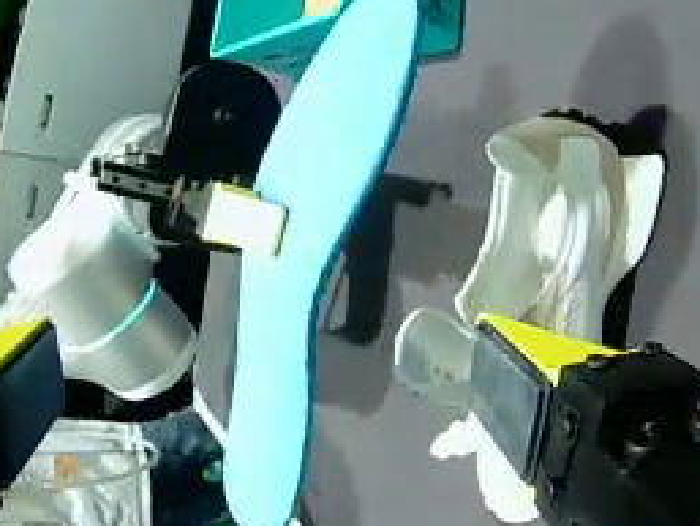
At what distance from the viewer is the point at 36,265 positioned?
0.42 meters

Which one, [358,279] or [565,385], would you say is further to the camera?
[358,279]

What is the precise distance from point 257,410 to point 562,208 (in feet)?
0.66

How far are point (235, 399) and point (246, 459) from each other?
30mm

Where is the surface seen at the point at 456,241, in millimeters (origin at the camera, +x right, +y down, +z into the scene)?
(98, -18, 532)

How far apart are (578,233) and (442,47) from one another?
0.945 feet

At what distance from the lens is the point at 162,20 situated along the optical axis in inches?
97.17

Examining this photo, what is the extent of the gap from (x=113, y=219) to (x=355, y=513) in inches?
17.35

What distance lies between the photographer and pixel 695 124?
0.33 m

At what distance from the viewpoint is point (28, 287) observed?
1.394ft

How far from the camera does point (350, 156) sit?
0.21 m

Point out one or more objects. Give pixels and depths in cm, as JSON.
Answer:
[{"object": "insole", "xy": [306, 233], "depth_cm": 22.4}]

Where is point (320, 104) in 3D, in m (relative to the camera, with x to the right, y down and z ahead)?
(-0.013, -0.068, 0.242)

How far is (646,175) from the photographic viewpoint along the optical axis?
0.35 metres

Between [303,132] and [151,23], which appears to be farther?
[151,23]

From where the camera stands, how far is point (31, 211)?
7.633 feet

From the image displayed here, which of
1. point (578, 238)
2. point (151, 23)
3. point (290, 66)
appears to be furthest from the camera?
point (151, 23)

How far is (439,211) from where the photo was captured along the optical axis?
0.55m
